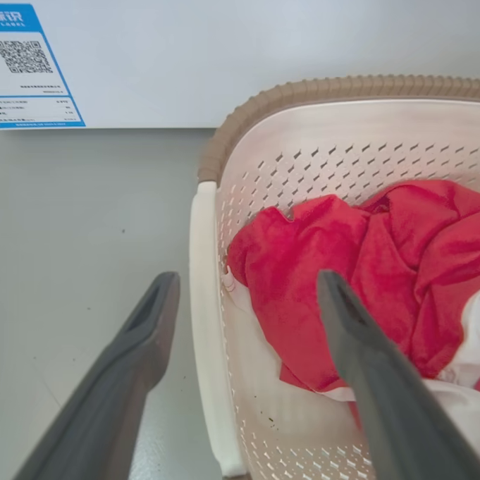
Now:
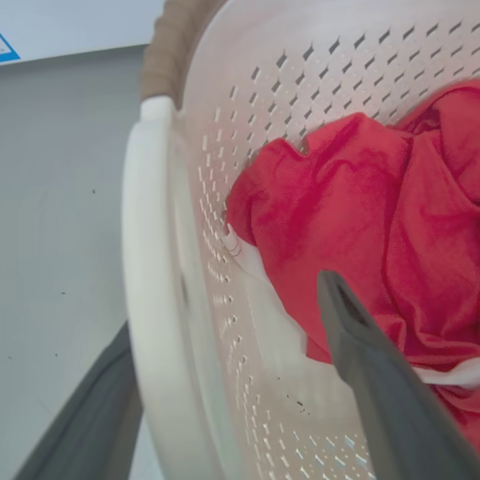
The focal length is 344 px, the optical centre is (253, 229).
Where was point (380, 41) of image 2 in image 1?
[346, 151]
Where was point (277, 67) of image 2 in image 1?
[276, 161]
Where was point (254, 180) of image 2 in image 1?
[250, 234]
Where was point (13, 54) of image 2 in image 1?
[81, 123]
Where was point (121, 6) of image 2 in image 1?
[170, 103]
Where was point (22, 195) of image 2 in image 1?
[65, 227]
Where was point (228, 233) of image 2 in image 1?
[226, 273]
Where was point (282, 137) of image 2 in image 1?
[275, 206]
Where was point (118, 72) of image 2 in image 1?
[155, 144]
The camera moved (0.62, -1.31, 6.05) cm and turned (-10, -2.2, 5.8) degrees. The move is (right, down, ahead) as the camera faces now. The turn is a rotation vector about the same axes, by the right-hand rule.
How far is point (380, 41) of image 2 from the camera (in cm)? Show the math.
Match in image 1: (346, 151)
Lens distortion: small
Without the rotation = (346, 151) rotated by (10, 2.2, -5.8) degrees = (354, 73)
Shift in y = 73 - 41 = 32 px
Pixels from centre = 73 - 229 = -156 px
Depth = (focal length * move down - pixels from centre * move ahead) / shift = (344 * (-1.31) - (-156) * 6.05) / 32 = (-450.64 - (-943.8)) / 32 = 493.16 / 32 = 15.4 cm
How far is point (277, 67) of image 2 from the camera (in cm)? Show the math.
Match in image 1: (276, 161)
Lens distortion: small
Without the rotation = (276, 161) rotated by (10, 2.2, -5.8) degrees = (280, 93)
Shift in y = 93 - 67 = 26 px
Pixels from centre = 93 - 229 = -136 px
Depth = (focal length * move down - pixels from centre * move ahead) / shift = (344 * (-1.31) - (-136) * 6.05) / 26 = (-450.64 - (-822.8)) / 26 = 372.16 / 26 = 14.3 cm
